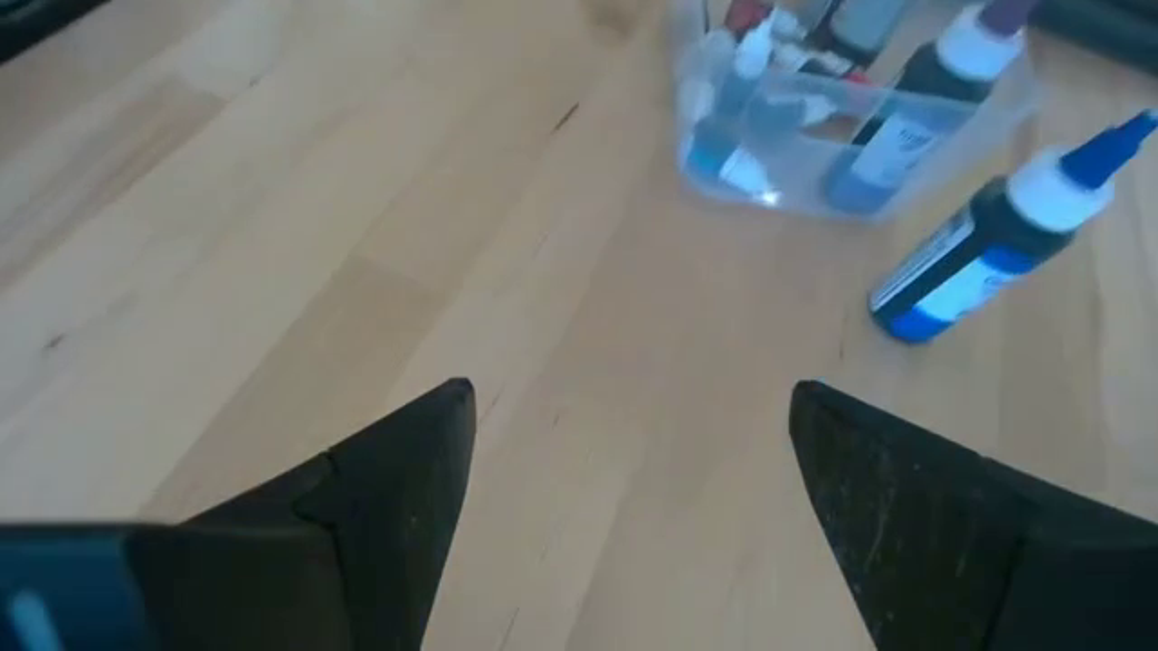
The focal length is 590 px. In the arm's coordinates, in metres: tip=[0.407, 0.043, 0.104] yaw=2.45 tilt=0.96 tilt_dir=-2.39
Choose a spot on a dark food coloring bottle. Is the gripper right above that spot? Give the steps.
Dark food coloring bottle: pixel (1019, 219)
Spot straight below the gripper: (552, 556)
Gap right in the picture ≈ 0.151 m
Gap up in the picture ≈ 0.099 m
Picture right, in the arm's axes = (cos(yaw), sin(yaw)) = (cos(2.45), sin(2.45)) = (-0.770, 0.638)
Picture up, in the arm's axes = (-sin(yaw), cos(yaw)) = (-0.638, -0.770)
Move = gap right × picture right + gap up × picture up = 0.151 × (-0.770, 0.638) + 0.099 × (-0.638, -0.770) = (-0.179, 0.020) m
Goal = tip + move = (0.407, 0.043) + (-0.179, 0.020) = (0.228, 0.063) m
Distance to move = √((-0.179)² + 0.020²) = 0.180 m
Lined up (within 0.02 m)? 0.180 ≥ 0.02, so no
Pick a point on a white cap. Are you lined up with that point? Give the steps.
White cap: pixel (1055, 205)
Spot straight below the gripper: (552, 556)
Gap right in the picture ≈ 0.155 m
Gap up in the picture ≈ 0.097 m
Picture right, in the arm's axes = (cos(yaw), sin(yaw)) = (cos(2.45), sin(2.45)) = (-0.770, 0.638)
Picture up, in the arm's axes = (-sin(yaw), cos(yaw)) = (-0.638, -0.770)
Move = gap right × picture right + gap up × picture up = 0.155 × (-0.770, 0.638) + 0.097 × (-0.638, -0.770) = (-0.181, 0.024) m
Goal = tip + move = (0.407, 0.043) + (-0.181, 0.024) = (0.226, 0.067) m
Distance to move = √((-0.181)² + 0.024²) = 0.183 m
Lined up (within 0.02 m)? 0.183 ≥ 0.02, so no
